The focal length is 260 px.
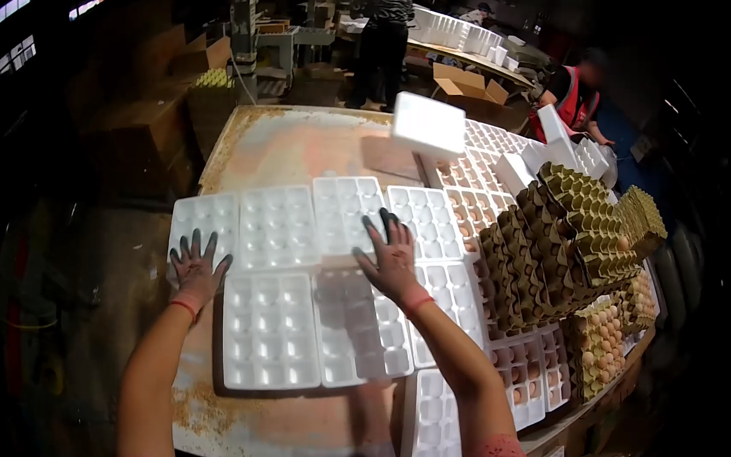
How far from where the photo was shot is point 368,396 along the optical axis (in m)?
0.475

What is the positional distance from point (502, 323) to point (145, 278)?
1728mm

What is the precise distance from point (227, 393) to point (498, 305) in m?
0.655

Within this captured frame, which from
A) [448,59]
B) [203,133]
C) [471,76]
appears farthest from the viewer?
[448,59]

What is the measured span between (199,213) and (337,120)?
2.240 feet

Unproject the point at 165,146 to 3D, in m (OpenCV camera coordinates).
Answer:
(-1.015, -0.415, 1.010)

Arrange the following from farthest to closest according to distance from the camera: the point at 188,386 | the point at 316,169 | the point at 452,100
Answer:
the point at 452,100 → the point at 316,169 → the point at 188,386

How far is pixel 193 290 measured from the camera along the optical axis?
384mm

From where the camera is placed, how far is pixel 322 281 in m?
0.551

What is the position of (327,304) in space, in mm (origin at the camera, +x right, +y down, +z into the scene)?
(-78, 161, 532)

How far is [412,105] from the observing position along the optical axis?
77.8 cm

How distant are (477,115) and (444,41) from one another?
115.7 cm

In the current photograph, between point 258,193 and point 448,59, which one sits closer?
point 258,193

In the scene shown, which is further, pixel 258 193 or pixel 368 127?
pixel 368 127

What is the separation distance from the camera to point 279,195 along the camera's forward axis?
660 millimetres

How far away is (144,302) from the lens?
3.271 ft

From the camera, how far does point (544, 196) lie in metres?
0.470

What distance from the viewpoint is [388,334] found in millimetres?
561

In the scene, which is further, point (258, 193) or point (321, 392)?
point (258, 193)

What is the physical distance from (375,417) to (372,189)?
22.86 inches

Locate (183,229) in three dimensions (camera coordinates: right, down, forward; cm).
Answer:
(-44.9, 0.6, 53.9)

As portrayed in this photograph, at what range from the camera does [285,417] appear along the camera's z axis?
1.362ft

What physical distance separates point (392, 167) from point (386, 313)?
1.736 ft
